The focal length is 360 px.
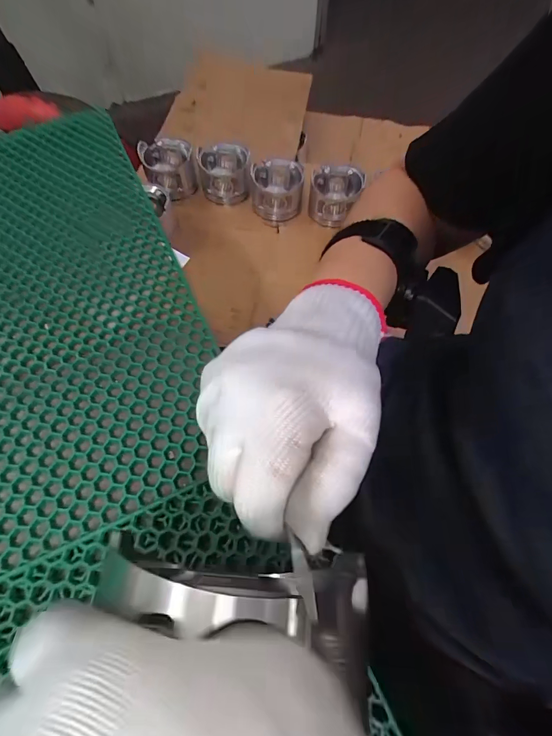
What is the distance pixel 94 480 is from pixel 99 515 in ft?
0.075

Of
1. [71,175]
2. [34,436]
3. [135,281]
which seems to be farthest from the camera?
[71,175]

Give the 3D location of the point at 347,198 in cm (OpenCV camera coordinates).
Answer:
(15.1, -35.7, 75.4)

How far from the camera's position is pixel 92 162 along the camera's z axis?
379 millimetres

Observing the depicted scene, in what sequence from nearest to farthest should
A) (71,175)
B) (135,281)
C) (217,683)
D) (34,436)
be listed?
(217,683) < (34,436) < (135,281) < (71,175)

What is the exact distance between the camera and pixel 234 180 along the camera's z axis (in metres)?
0.761

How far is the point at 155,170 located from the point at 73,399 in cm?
65.0

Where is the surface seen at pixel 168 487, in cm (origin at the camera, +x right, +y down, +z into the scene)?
(-7.1, 7.9, 23.7)

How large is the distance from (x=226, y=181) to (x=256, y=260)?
173 mm

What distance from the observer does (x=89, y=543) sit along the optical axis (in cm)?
21.7

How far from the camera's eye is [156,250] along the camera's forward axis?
337 millimetres

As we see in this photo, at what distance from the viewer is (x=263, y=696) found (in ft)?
0.277

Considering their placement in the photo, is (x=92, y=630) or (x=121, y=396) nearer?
(x=92, y=630)

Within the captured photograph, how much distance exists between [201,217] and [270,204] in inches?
6.06

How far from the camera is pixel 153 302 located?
30.8 cm

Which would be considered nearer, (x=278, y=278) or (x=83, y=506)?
(x=83, y=506)

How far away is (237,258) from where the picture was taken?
0.798m

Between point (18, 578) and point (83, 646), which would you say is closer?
point (83, 646)

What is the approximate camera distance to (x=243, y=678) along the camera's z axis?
8.8cm

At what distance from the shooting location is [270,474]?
0.423 ft

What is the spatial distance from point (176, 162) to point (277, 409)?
2.751 feet

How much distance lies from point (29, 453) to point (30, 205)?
0.822ft

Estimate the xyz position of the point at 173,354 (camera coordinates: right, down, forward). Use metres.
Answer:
(-0.081, -0.011, 0.282)
